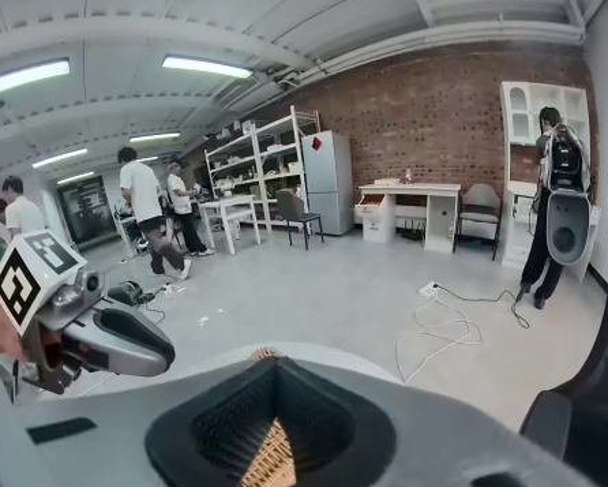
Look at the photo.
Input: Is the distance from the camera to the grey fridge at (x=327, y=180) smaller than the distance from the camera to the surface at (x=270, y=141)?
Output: Yes
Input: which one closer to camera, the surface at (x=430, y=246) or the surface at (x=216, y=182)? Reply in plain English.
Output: Should be the surface at (x=430, y=246).
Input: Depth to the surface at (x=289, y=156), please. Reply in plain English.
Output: Its depth is about 3.73 meters.
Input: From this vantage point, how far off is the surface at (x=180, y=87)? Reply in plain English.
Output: The camera is 2.75 meters from the surface at (x=180, y=87).
